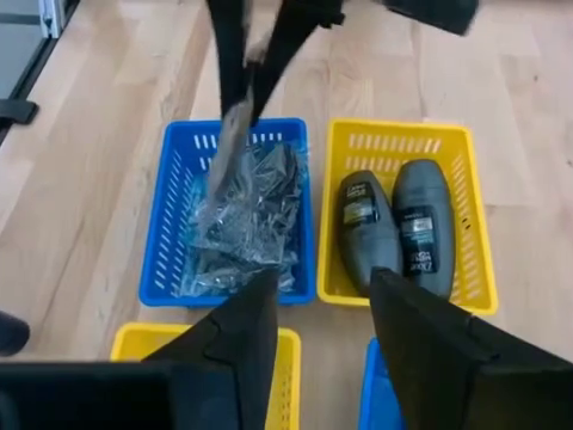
Question: Q: distance between the point at (456, 265) and the point at (441, 127)?
(A) 679 mm (B) 110 mm (C) 370 mm (D) 202 mm
Answer: B

Question: What's the range from the camera to the point at (5, 283)?
(A) 314 mm (B) 450 mm (C) 645 mm
Answer: A

Question: What distance separates the point at (433, 65) from the camera?
(A) 752 mm (B) 424 mm
Answer: B

Question: Work out how far the point at (361, 295) is from the camera's viewpoint.
(A) 276 mm (B) 142 mm
Answer: A

Question: By how much does the camera's distance to the point at (467, 48) exceed its distance to the point at (456, 265)?
(A) 833 mm (B) 150 mm (C) 470 mm (D) 265 mm
Answer: B

Question: What depth does the camera see the point at (530, 161) at?
(A) 359 mm (B) 169 mm (C) 79 mm (D) 765 mm
Answer: A

Question: So how far away from us is the point at (441, 127) in this picture?
(A) 308 mm (B) 590 mm
Answer: A

Question: I'm wondering how far the point at (467, 48) is from the point at (5, 283).
(A) 1058 mm (B) 513 mm (C) 2180 mm
Answer: B

